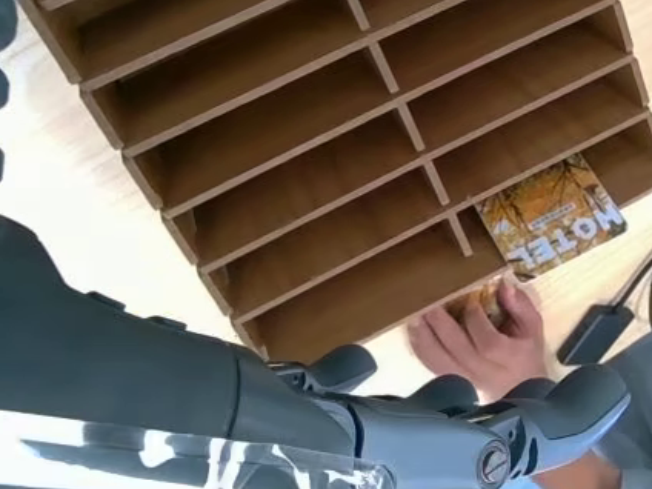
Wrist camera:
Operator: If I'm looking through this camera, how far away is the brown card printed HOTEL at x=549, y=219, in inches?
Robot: The camera is 11.1 in from the brown card printed HOTEL at x=549, y=219.
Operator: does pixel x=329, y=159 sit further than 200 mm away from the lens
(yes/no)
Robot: Yes.
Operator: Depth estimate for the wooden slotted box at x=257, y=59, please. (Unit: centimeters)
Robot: 26.8 cm or so.
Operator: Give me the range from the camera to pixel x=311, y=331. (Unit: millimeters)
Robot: 305 mm.
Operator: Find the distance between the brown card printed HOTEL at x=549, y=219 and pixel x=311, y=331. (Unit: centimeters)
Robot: 11.8 cm or so.
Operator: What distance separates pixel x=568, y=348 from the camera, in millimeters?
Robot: Looks like 622 mm.
